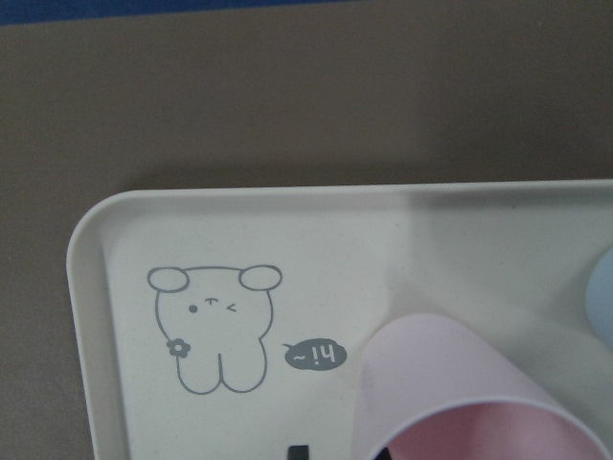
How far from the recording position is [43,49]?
18.0 cm

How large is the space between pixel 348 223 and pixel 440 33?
85mm

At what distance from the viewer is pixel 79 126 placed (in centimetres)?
18.7

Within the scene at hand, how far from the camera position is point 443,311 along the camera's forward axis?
20.0cm

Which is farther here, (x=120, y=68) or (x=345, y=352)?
(x=345, y=352)

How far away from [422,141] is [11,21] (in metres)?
0.174

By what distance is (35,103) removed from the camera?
0.185m

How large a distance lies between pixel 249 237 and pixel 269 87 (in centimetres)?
6.3

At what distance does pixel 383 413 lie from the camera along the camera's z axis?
137mm

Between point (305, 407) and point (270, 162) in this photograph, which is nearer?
point (270, 162)

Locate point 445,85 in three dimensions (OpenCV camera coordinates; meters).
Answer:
(0.057, -0.060, 0.182)

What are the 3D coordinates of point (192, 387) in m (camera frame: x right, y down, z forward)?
(-0.054, 0.073, 0.210)

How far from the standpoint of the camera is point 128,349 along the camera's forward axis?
0.206 metres

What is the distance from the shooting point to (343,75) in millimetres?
181

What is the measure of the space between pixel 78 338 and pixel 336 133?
0.141 meters

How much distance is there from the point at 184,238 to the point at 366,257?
80mm

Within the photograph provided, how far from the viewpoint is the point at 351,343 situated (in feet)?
0.670

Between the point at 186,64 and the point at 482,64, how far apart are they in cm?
12.0

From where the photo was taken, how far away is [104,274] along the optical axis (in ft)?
0.648

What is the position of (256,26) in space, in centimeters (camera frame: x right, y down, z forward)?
(-2.0, -8.2, 17.8)
